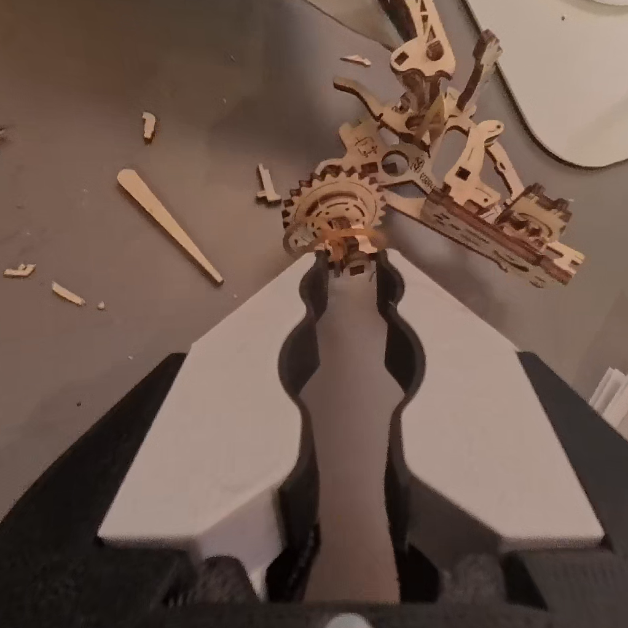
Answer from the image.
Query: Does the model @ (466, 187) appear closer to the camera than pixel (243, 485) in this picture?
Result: no
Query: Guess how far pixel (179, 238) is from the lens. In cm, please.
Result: 17.8 cm
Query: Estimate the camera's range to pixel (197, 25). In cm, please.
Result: 20.1 cm
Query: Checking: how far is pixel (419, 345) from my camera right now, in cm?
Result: 9.5 cm
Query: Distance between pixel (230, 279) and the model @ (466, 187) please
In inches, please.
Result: 3.5 in
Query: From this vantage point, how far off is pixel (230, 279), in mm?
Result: 181 mm
